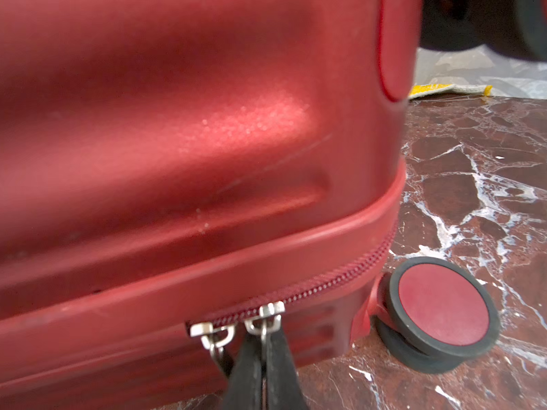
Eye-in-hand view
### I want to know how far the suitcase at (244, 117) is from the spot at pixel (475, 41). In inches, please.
Taking depth into account, the suitcase at (244, 117) and the spot at pixel (475, 41) are 2.9 inches apart.

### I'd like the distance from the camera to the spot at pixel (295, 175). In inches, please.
The estimated depth of the spot at pixel (295, 175) from the camera is 2.5 inches.

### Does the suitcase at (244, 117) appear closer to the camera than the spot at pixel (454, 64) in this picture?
Yes.

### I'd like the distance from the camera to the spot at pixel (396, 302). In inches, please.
The spot at pixel (396, 302) sits 5.5 inches from the camera.

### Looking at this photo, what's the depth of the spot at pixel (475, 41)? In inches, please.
The estimated depth of the spot at pixel (475, 41) from the camera is 2.8 inches.

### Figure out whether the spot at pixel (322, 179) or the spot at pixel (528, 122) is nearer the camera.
The spot at pixel (528, 122) and the spot at pixel (322, 179) differ in depth, and the closer of them is the spot at pixel (322, 179).

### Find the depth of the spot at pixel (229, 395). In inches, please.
The spot at pixel (229, 395) sits 2.4 inches from the camera.

